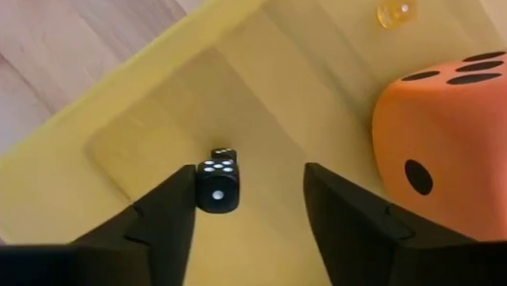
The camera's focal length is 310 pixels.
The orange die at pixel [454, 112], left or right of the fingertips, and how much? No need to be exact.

For the orange die at pixel [454, 112]: 8 cm right.

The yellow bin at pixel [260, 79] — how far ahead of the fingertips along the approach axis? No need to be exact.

The yellow bin: 8 cm.

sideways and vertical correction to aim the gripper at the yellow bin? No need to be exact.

Correction is 1 cm right and 2 cm up.

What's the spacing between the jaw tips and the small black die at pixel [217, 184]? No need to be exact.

2 cm in a straight line.

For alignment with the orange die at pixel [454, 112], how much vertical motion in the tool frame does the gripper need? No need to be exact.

Move 2 cm up.

